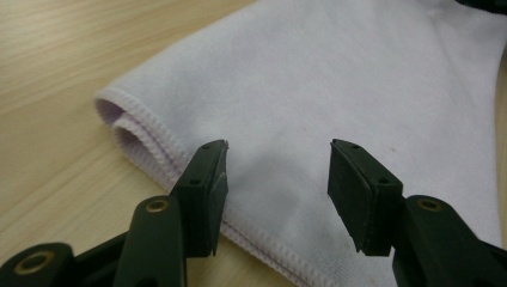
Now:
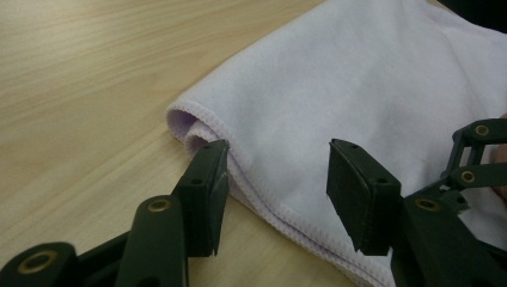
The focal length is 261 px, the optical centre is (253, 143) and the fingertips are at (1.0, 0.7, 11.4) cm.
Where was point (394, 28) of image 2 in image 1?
[372, 9]
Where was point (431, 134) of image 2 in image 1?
[407, 123]
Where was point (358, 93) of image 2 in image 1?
[324, 79]
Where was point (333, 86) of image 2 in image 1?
[296, 72]
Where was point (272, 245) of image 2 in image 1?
[239, 265]
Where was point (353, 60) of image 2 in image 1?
[322, 43]
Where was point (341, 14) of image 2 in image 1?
out of view
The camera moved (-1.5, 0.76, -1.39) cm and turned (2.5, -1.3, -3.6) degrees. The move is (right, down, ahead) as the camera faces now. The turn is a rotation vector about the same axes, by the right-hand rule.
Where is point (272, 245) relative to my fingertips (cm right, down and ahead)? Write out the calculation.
Match in image 1: (239, 265)
Lens distortion: small
Corrected for the turn = (239, 265) rotated by (-2.5, 1.3, 3.6) degrees = (237, 278)
Shift in x = 237 - 272 = -35 px
Pixels from centre = 237 - 253 = -16 px
Depth = (focal length * move right - pixels from centre * move ahead) / shift = (261 * (-1.5) - (-16) * (-1.39)) / (-35) = (-391.5 - 22.24) / (-35) = -413.74 / (-35) = 11.8 cm
Right of the camera = (x - centre x) * depth / focal length = (272 - 253) * 11.8 / 261 = 0.9 cm
Down from the camera = (y - centre y) * depth / focal length = (245 - 143) * 11.8 / 261 = 4.6 cm
Offset = (right, down, depth) - fingertips = (0.9, 4.6, 11.8) - (1.0, 0.7, 11.4) = (-0.1, 3.9, 0.4) cm
Between the fingers? no
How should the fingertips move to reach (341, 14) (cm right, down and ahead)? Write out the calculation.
Match in image 1: out of view, so can't triangulate
Depth ≈ 22.3 cm
Right of the camera = (x - centre x) * depth / focal length = (341 - 253) * 22.3 / 261 = 7.5 cm
Down from the camera = (y - centre y) * depth / focal length = (14 - 143) * 22.3 / 261 = -11.0 cm
Offset = (right, down, depth) - fingertips = (7.5, -11.0, 22.3) - (1.0, 0.7, 11.4) = (6.5, -11.7, 10.9) cm
Between the fingers? no
